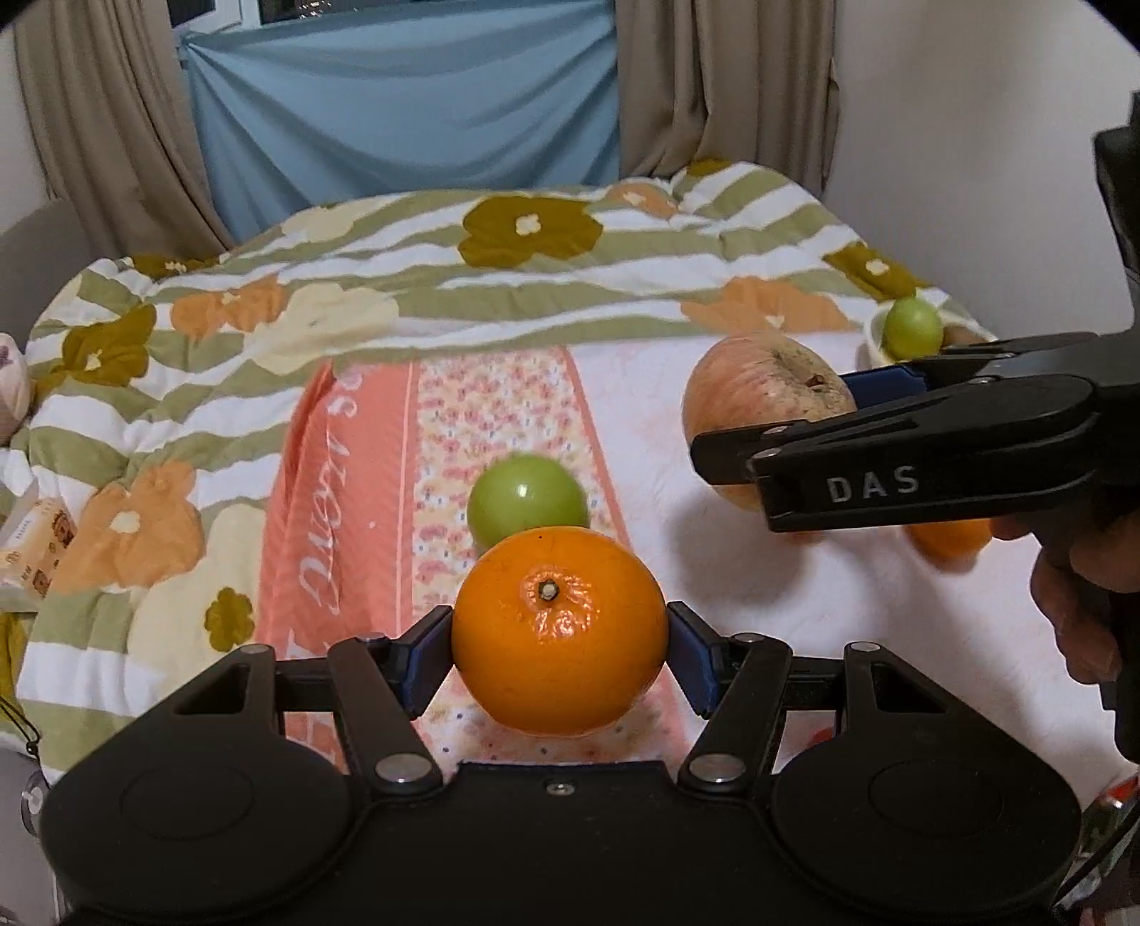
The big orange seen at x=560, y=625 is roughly 5.5 centimetres across.
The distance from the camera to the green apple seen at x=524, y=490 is 22.6 centimetres.
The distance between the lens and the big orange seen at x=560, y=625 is 12.2 centimetres.
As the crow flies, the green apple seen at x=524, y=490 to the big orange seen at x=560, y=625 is 11.0 centimetres.
